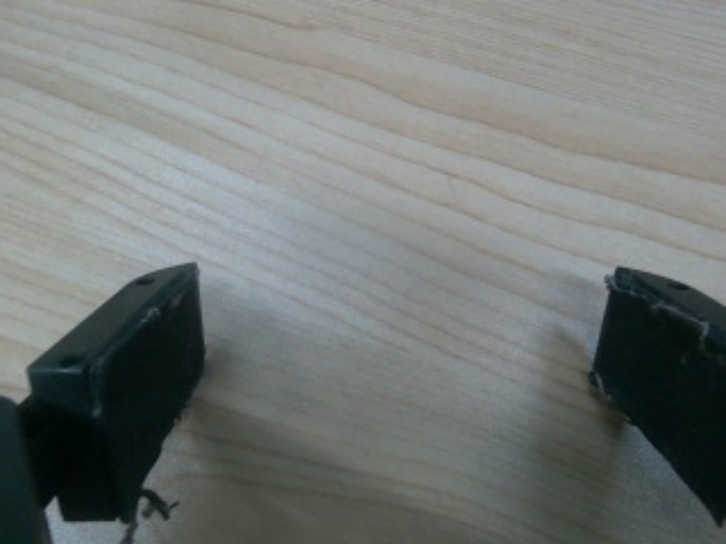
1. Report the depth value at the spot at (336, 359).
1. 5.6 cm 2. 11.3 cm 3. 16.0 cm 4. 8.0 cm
2
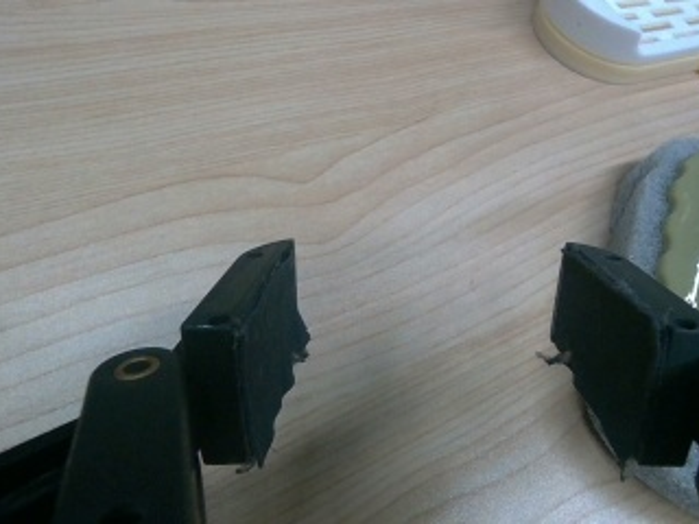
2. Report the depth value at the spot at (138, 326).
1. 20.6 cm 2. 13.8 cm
2
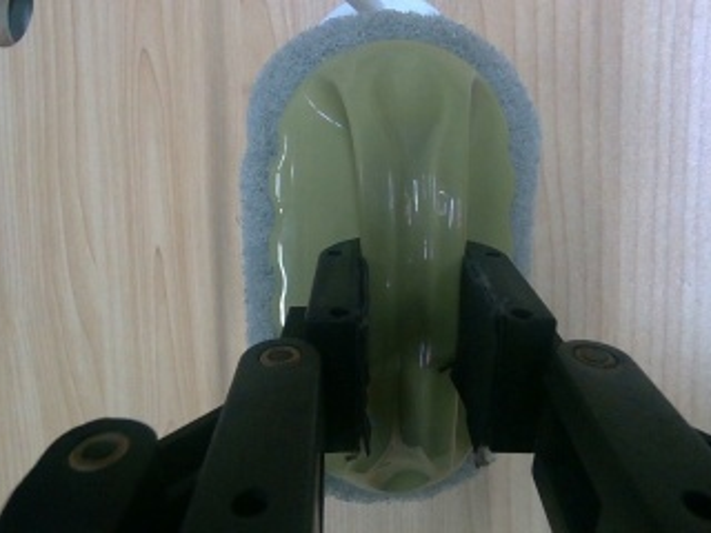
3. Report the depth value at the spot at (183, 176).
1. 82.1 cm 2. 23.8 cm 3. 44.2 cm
2
